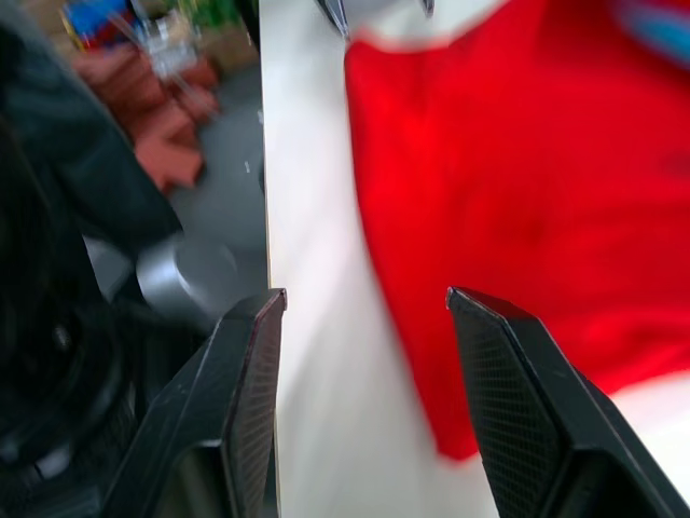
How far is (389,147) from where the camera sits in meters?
0.22

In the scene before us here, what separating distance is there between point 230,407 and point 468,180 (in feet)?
0.54

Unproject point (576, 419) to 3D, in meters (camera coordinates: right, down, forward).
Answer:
(0.031, 0.022, 0.057)

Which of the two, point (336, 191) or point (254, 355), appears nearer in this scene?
point (254, 355)

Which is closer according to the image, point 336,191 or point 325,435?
point 325,435

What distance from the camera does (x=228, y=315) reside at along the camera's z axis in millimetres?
80

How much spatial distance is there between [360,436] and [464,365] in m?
0.06

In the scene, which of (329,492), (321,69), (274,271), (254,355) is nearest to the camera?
(254,355)

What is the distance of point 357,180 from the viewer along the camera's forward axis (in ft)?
0.69

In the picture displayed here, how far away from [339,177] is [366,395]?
0.374 feet

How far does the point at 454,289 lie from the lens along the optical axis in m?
0.10

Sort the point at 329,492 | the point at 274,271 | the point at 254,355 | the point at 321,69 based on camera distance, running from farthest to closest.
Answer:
the point at 321,69
the point at 274,271
the point at 329,492
the point at 254,355

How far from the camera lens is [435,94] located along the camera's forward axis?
0.23 meters

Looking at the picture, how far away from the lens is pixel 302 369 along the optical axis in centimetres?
16.1

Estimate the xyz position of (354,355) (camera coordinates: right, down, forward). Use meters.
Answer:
(0.003, 0.036, 0.155)

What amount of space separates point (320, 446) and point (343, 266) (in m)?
0.07

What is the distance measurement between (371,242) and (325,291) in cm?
3.1

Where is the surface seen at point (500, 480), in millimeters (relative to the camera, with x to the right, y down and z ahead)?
(28, 39, 74)

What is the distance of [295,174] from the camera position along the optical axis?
23.0cm

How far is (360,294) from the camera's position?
0.558 feet

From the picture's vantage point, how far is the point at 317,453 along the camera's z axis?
141 millimetres

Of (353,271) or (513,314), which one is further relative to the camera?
(353,271)

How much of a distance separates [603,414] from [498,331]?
0.063ft
